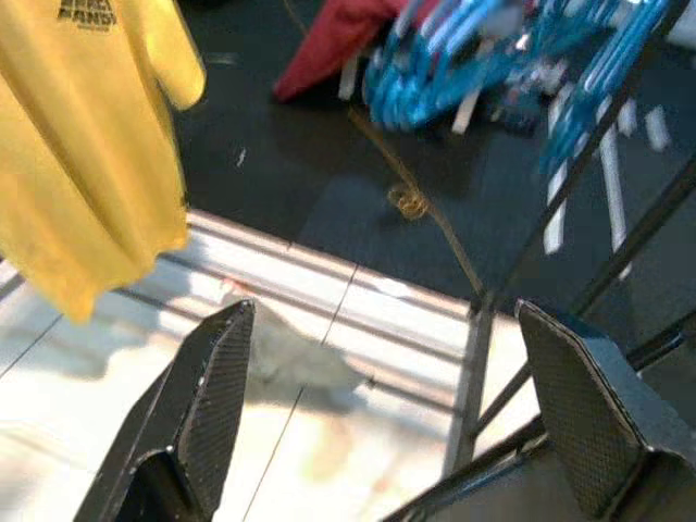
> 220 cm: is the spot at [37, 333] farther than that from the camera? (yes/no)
No
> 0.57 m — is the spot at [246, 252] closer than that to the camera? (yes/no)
No
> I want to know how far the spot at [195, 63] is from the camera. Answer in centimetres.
72.0 cm
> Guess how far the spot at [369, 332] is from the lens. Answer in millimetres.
1076 mm
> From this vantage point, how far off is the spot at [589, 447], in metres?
0.081 m
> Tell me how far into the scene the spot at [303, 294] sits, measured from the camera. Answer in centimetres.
112.1 cm
